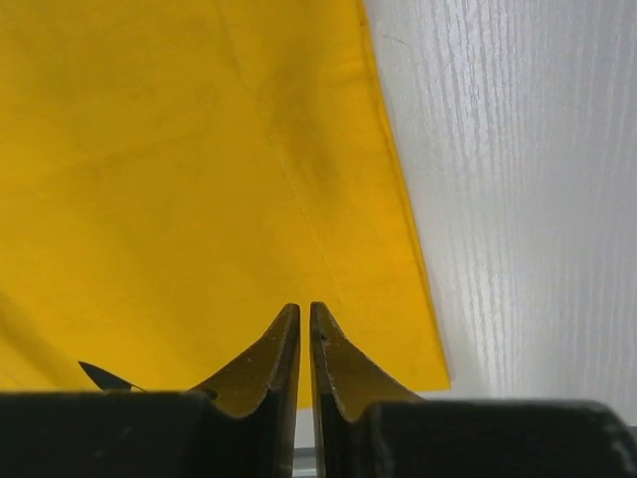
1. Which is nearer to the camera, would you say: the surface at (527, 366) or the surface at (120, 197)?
The surface at (120, 197)
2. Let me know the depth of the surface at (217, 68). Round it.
Roughly 16 centimetres
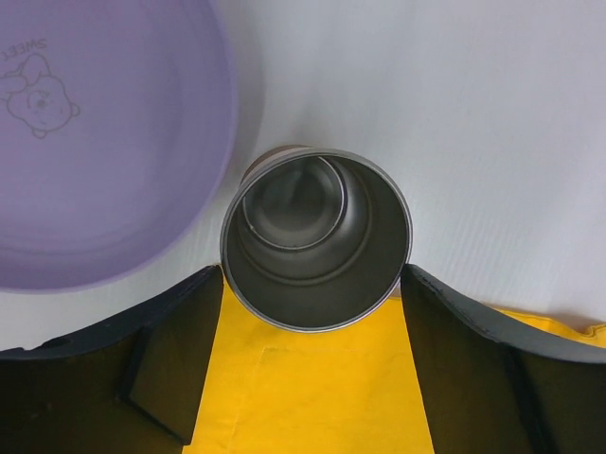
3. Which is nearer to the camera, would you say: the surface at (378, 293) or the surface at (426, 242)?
The surface at (378, 293)
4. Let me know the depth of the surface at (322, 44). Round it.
Roughly 20 centimetres
